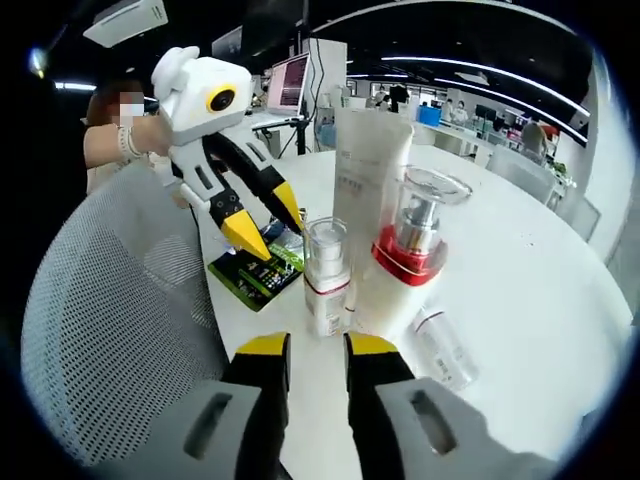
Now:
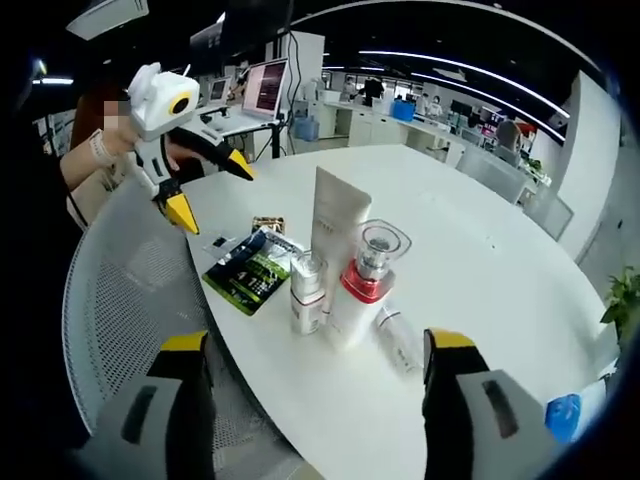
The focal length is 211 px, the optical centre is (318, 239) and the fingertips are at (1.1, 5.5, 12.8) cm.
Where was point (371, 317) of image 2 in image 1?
[411, 313]
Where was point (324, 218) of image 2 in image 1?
[349, 173]
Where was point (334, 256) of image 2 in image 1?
[362, 226]
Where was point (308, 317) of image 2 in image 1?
[326, 313]
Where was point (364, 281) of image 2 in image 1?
[407, 251]
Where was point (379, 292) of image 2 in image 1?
[428, 268]
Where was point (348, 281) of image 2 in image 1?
[384, 252]
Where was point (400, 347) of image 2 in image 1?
[441, 357]
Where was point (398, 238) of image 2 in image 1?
[453, 183]
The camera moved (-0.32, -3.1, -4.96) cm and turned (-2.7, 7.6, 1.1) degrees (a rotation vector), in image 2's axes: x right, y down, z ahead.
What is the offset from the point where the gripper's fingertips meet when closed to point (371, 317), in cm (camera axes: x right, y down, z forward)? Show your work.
Match in image 1: (411, 313)
Lens distortion: large, but it has little effect on this depth
With the camera's turn undone = (411, 313) rotated by (2.7, -7.6, -1.1) degrees = (379, 297)
Shift in y = 297 - 317 = -20 px
Pixels from centre = 297 - 239 = 58 px
Depth = (focal length * move down - pixels from centre * move ahead) / shift = (211 * (-3.1) - 58 * (-4.96)) / (-20) = (-654.1 - (-287.68)) / (-20) = -366.42 / (-20) = 18.3 cm
Right of the camera ≈ 4.9 cm
Down from the camera ≈ 7.3 cm
Offset = (right, down, depth) - fingertips = (4.9, 7.3, 18.3) - (1.1, 5.5, 12.8) = (3.8, 1.8, 5.5) cm
Between the fingers? no
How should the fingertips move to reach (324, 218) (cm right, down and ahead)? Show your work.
Match in image 1: (349, 173)
Lens distortion: small
With the camera's turn undone = (349, 173) rotated by (2.7, -7.6, -1.1) degrees = (320, 162)
Shift in y = 162 - 218 = -56 px
Pixels from centre = 162 - 239 = -77 px
Depth = (focal length * move down - pixels from centre * move ahead) / shift = (211 * (-3.1) - (-77) * (-4.96)) / (-56) = (-654.1 - 381.92) / (-56) = -1036.02 / (-56) = 18.5 cm
Right of the camera = (x - centre x) * depth / focal length = (324 - 318) * 18.5 / 211 = 0.5 cm
Down from the camera = (y - centre y) * depth / focal length = (218 - 239) * 18.5 / 211 = -1.8 cm
Offset = (right, down, depth) - fingertips = (0.5, -1.8, 18.5) - (1.1, 5.5, 12.8) = (-0.6, -7.3, 5.7) cm
Between the fingers? no
